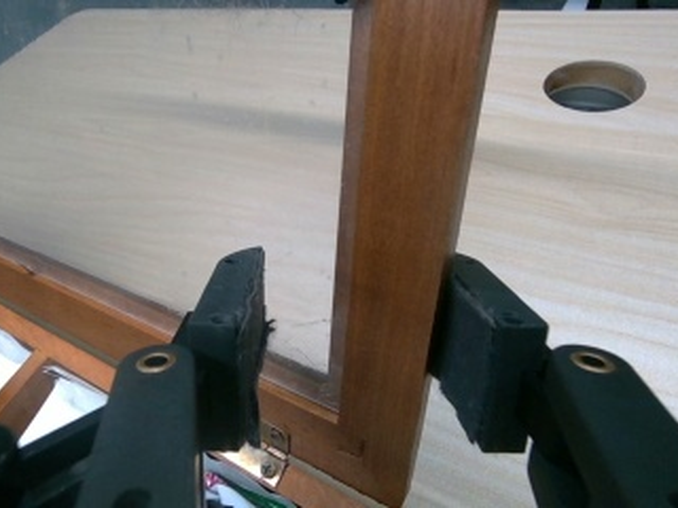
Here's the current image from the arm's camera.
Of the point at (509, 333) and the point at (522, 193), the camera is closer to the point at (509, 333).
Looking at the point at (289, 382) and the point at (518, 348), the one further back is the point at (289, 382).
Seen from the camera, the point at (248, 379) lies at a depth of 7.7 cm.
